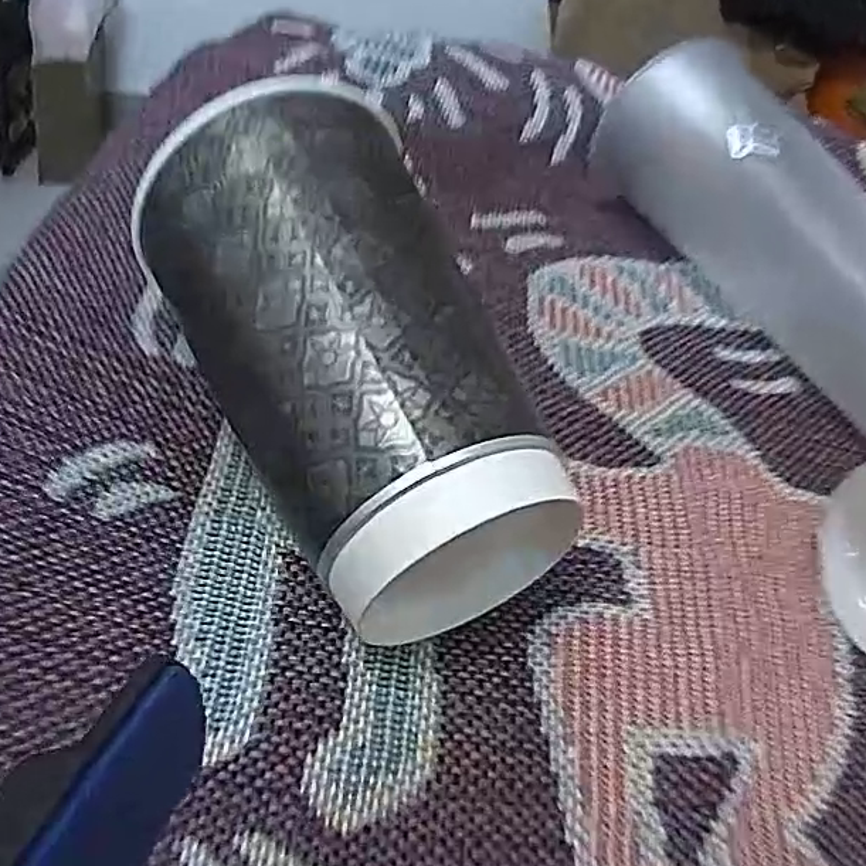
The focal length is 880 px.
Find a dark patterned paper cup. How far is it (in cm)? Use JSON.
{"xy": [339, 335], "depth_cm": 18.9}
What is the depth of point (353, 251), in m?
0.200
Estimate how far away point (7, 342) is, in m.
0.216
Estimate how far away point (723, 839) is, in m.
0.192
